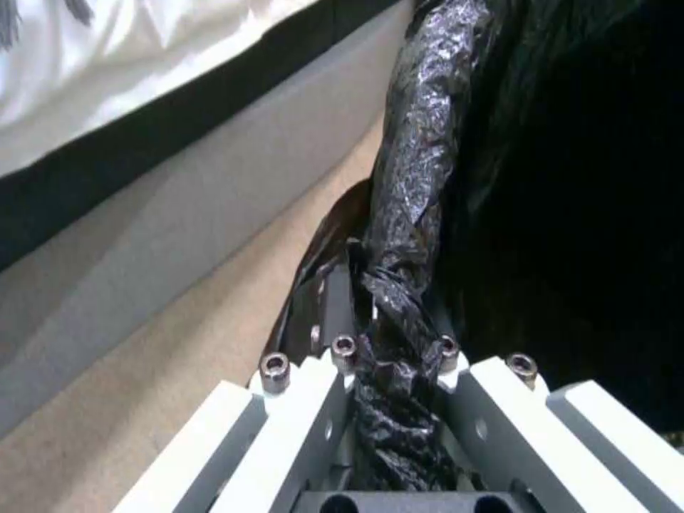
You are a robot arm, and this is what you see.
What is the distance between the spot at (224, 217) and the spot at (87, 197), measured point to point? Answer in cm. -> 21.7
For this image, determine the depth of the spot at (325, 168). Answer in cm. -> 76.7
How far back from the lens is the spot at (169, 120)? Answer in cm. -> 42.6
